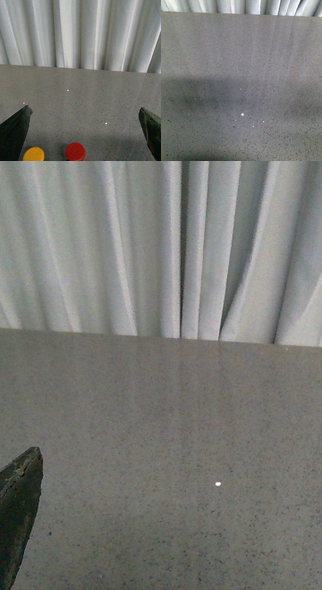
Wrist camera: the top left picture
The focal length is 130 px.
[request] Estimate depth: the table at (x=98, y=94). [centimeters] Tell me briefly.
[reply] Around 53.4 cm.
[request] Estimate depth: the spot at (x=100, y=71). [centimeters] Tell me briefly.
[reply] Around 71.4 cm.
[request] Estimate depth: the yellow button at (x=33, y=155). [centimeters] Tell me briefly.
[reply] Around 23.6 cm.
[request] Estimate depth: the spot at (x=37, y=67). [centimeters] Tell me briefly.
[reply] Around 74.7 cm.
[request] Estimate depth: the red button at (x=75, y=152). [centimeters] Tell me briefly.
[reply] Around 24.3 cm.
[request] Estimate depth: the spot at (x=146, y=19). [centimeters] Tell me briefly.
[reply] Around 58.9 cm.
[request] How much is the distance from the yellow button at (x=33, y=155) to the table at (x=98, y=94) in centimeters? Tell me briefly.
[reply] Approximately 34.6 cm.
